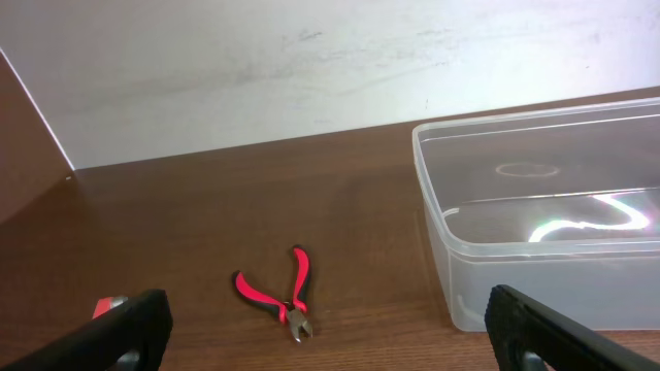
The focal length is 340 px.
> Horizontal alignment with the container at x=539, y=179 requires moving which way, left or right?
I'm going with right.
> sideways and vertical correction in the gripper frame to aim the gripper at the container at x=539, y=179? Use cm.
Go 22.7 centimetres to the right and 8.1 centimetres down.
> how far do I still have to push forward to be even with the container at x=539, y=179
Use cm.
About 25.9 centimetres.
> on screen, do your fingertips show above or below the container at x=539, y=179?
The fingertips appear below the container at x=539, y=179 in the picture.
